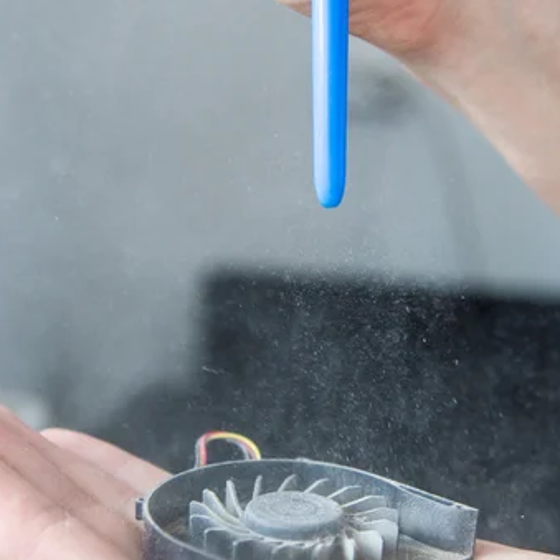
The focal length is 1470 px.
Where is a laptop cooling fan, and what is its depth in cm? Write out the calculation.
Position in the image: (296, 536)
Edges: (144, 529), (474, 542)
Apparent size = √((474 − 144)² + (542 − 529)²) = 330 px
Physical size ≈ 7.2 cm
Depth = focal length × physical size ÷ apparent size = 1470 × 7.2 ÷ 330 = 32.1 cm
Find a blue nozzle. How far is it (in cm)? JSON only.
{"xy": [331, 78], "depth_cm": 29.3}
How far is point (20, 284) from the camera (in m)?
0.361
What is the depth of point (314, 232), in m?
0.373
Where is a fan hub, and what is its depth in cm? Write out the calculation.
Position in the image: (294, 516)
Edges: (245, 512), (344, 517)
Apparent size = √((344 − 245)² + (517 − 512)²) = 99 px
Physical size ≈ 2.1 cm
Depth = focal length × physical size ÷ apparent size = 1470 × 2.1 ÷ 99 = 31.2 cm
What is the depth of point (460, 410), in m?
0.379
